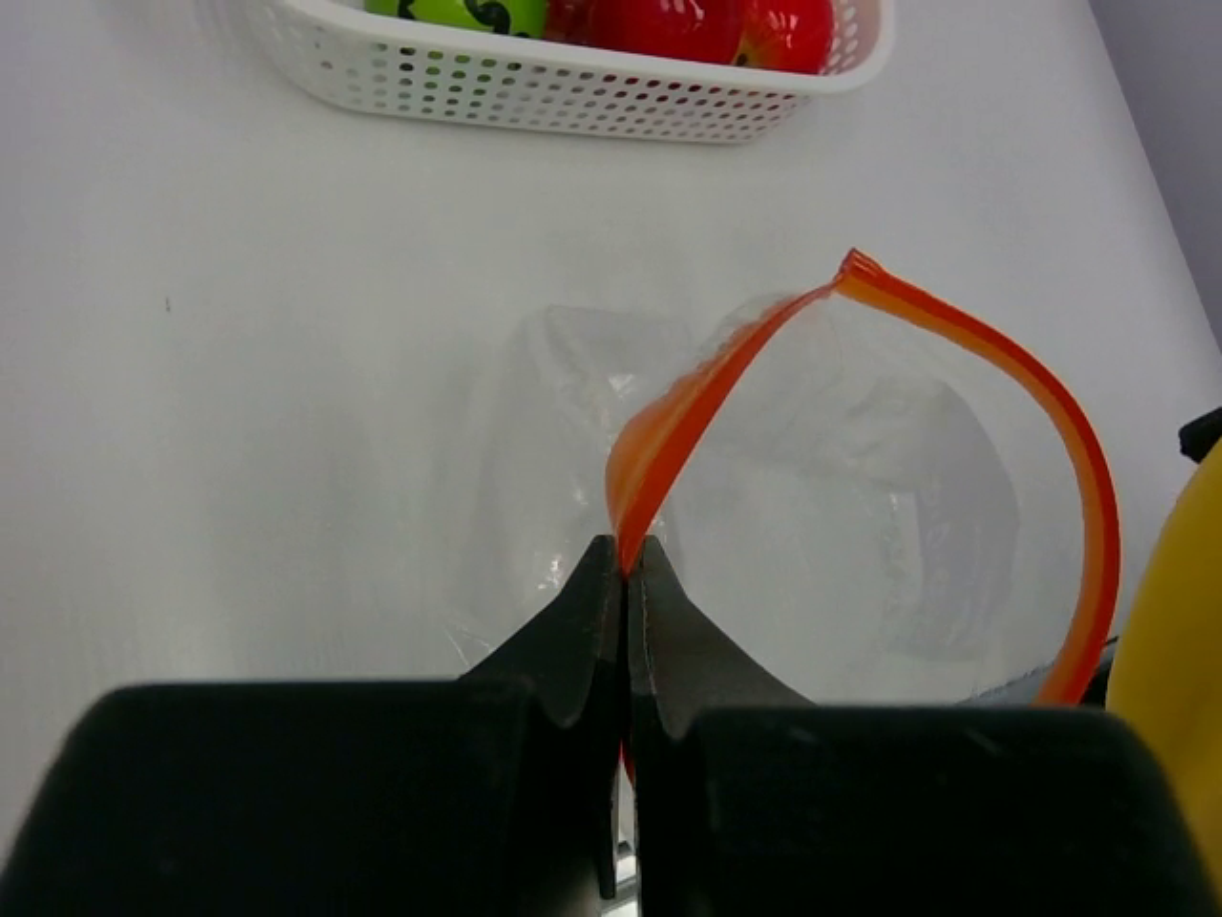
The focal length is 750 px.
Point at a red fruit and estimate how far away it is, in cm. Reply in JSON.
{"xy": [690, 29], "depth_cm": 35.7}
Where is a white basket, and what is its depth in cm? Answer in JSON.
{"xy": [379, 65], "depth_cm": 32.1}
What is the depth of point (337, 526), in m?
0.320
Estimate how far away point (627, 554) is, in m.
0.130
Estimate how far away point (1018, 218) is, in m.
0.548
